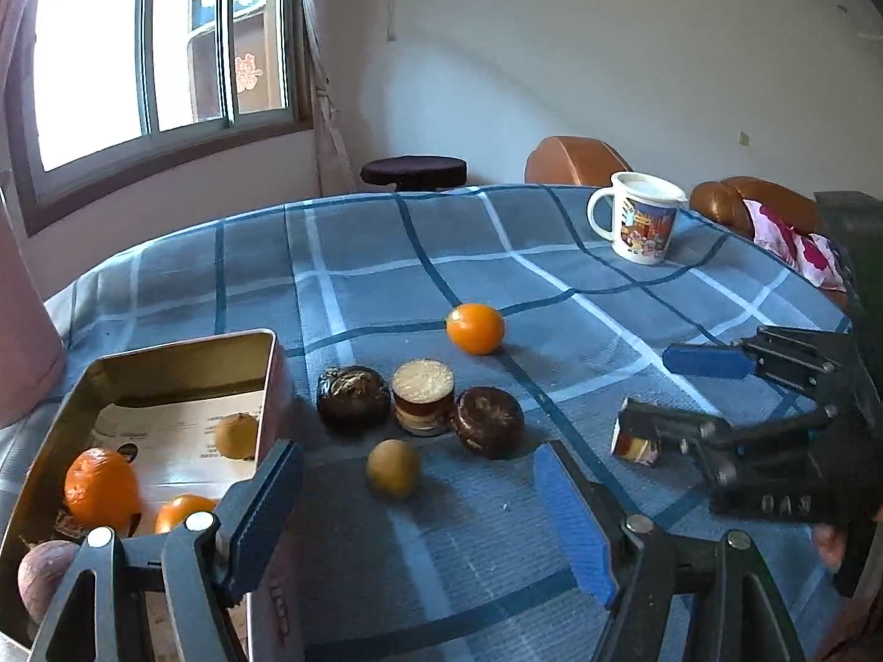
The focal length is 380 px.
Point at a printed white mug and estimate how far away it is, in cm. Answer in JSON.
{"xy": [642, 215], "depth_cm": 36.4}
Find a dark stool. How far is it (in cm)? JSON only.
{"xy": [413, 172], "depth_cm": 191.7}
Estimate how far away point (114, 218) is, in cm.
88.1
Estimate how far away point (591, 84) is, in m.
1.799
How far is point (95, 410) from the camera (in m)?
0.188
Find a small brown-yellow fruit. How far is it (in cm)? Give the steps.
Position in the image: (393, 467)
Endpoints: (365, 469), (421, 469)
Span in pixels = 421 - 365 = 56 px
Real span ≈ 2.6 cm
Depth = focal length × real span / span in pixels = 380 × 2.6 / 56 = 17.6 cm
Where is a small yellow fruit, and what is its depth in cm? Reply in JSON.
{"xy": [237, 436], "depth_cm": 17.9}
